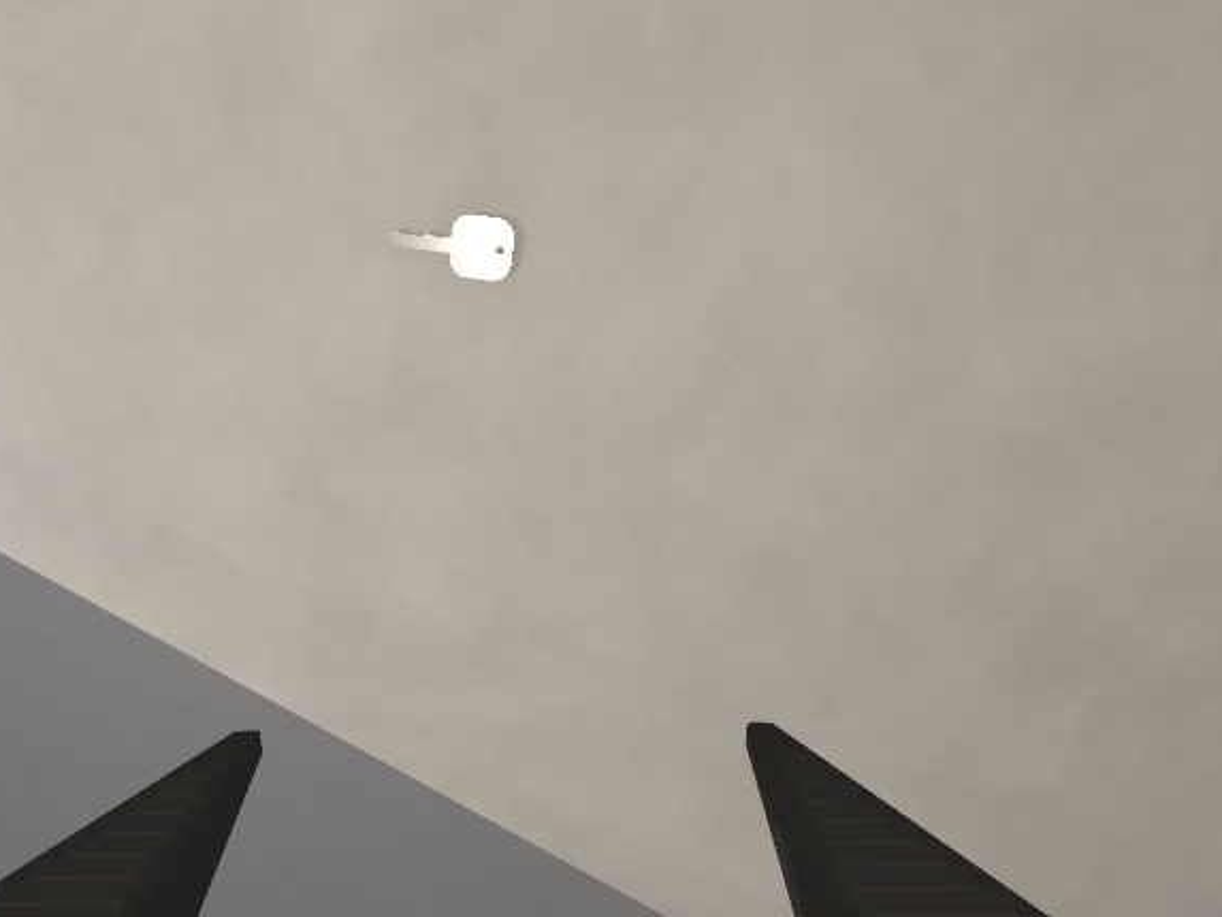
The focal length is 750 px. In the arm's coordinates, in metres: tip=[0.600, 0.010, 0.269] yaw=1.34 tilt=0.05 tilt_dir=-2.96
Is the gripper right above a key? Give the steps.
Key: pixel (468, 246)
Spot straight below the gripper: (537, 434)
Gap right in the image ≈ -0.028 m
Gap up in the image ≈ 0.086 m
Image right, in the arm's axes = (cos(yaw), sin(yaw)) = (cos(1.34), sin(1.34)) = (0.229, 0.973)
Image up, in the arm's axes = (-sin(yaw), cos(yaw)) = (-0.973, 0.229)
Move = gap right × image right + gap up × image up = -0.028 × (0.229, 0.973) + 0.086 × (-0.973, 0.229) = (-0.090, -0.008) m
Target = tip + move = (0.600, 0.010) + (-0.090, -0.008) = (0.510, 0.002) m
Distance to move = √((-0.090)² + (-0.008)²) = 0.090 m
Lined up (within 0.02 m)? 0.090 ≥ 0.02, so no
